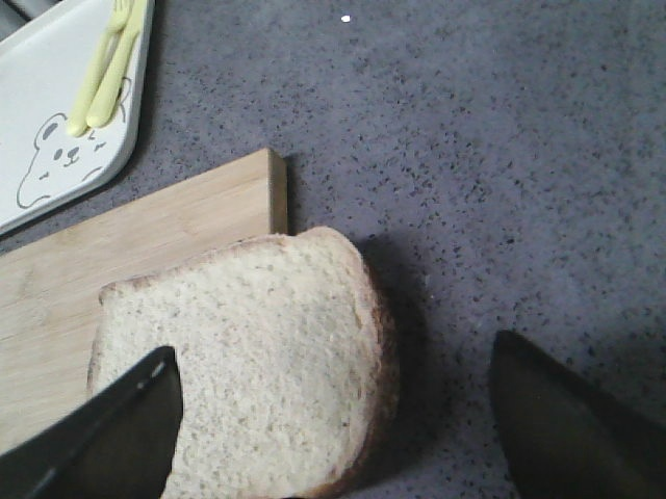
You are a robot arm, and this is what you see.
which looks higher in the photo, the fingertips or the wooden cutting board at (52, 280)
In the photo, the wooden cutting board at (52, 280) appears higher than the fingertips.
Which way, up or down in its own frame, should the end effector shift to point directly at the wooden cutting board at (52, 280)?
You'd move down.
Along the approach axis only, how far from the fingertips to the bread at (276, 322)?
About 73 millimeters.
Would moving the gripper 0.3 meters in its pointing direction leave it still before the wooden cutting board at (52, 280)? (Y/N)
N.
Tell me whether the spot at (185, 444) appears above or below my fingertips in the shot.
The spot at (185, 444) appears below the fingertips in the shot.
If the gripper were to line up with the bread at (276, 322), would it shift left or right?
Should be left.
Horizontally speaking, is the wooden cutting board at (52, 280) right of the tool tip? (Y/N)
N.
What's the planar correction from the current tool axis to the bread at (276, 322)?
Go 24 millimeters to the left and 28 millimeters down.
